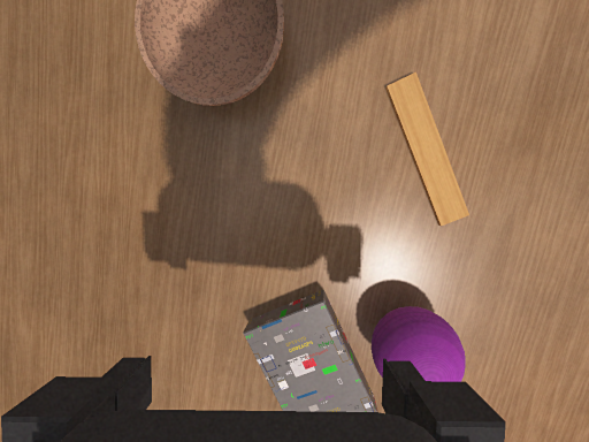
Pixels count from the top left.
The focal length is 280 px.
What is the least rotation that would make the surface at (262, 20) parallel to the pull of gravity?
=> Roughly 53 degrees.
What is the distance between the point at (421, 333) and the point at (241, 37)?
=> Roughly 22.5cm.
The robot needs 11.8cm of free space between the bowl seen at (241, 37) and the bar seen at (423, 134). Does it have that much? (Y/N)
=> N.
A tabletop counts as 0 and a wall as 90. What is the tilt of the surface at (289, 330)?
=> Roughly 0 degrees.
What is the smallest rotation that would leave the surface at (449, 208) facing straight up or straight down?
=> Roughly 0 degrees.
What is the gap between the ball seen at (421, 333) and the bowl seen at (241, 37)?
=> Roughly 17.1cm.
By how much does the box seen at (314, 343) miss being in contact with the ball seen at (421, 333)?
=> Roughly 1.5cm.
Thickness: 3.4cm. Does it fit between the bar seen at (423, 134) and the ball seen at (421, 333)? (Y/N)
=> Y.
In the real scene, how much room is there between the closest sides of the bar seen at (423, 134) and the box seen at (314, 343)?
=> Roughly 9.6cm.
